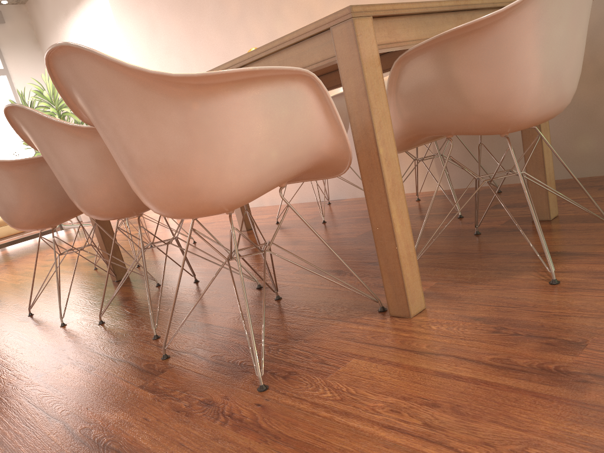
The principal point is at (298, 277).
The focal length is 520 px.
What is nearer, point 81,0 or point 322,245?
point 322,245

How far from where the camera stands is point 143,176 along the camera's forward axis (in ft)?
4.13

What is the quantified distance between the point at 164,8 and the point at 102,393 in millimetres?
4125

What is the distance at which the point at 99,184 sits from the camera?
1.75 metres

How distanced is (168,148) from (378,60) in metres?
0.57

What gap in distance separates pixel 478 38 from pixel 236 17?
3101 mm

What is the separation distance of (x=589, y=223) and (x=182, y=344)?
149 cm

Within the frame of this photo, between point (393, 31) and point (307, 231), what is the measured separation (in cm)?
169

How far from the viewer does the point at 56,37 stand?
25.7 ft

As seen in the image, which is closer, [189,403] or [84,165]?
[189,403]

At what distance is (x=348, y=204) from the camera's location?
354 centimetres

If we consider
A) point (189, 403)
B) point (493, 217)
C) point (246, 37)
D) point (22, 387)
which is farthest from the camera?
point (246, 37)

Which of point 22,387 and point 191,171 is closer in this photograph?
point 191,171

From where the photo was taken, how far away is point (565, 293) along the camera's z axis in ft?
4.47

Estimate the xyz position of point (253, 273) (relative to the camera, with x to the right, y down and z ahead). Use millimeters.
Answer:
(-200, -14, 2350)

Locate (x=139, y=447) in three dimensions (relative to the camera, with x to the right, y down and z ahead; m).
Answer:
(-0.35, 0.37, 1.13)

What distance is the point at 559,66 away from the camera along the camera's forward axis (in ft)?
4.53

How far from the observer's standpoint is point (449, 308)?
1450 millimetres

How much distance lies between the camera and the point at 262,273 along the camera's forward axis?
2.32 meters

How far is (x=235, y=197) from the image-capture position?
126 cm

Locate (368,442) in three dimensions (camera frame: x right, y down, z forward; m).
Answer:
(0.13, 0.30, 0.96)

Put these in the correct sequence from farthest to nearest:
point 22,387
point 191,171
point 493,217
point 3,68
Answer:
point 3,68
point 493,217
point 22,387
point 191,171

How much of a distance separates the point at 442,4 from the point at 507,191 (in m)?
1.46
